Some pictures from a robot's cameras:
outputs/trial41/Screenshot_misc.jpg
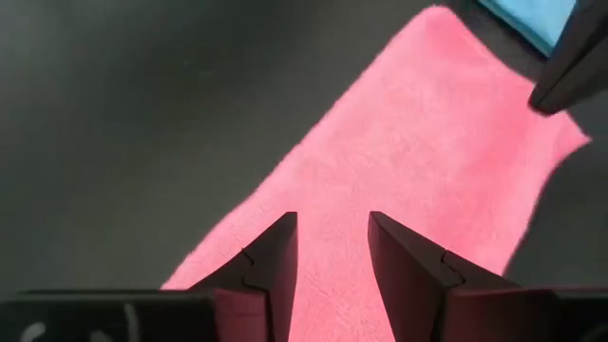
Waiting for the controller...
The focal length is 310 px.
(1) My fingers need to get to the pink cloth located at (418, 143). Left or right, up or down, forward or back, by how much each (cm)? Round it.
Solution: 6cm to the right / 1cm up / 10cm forward
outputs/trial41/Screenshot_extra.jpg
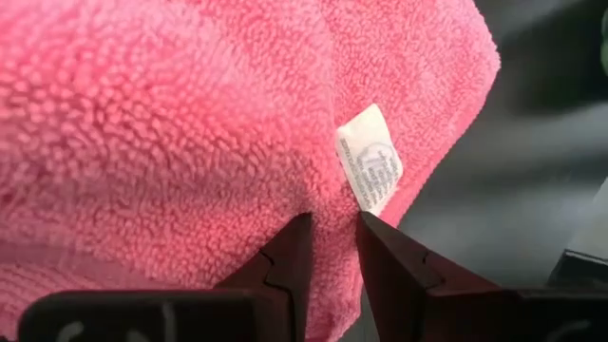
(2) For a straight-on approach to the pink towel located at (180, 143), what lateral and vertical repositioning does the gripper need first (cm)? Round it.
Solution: 4cm to the left / 4cm up
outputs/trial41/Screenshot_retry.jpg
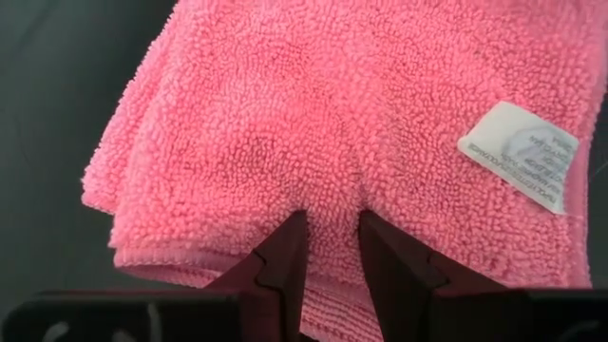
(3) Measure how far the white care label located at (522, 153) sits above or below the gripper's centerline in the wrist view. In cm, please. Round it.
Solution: 3cm up
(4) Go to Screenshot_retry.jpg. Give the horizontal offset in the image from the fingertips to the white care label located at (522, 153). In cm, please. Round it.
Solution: 6cm to the right
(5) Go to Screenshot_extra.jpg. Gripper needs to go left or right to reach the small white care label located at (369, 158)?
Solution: right
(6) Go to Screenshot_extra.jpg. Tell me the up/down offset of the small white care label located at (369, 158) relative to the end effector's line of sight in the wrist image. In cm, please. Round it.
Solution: 2cm up
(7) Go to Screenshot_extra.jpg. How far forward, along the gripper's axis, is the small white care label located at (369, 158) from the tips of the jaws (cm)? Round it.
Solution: 1cm
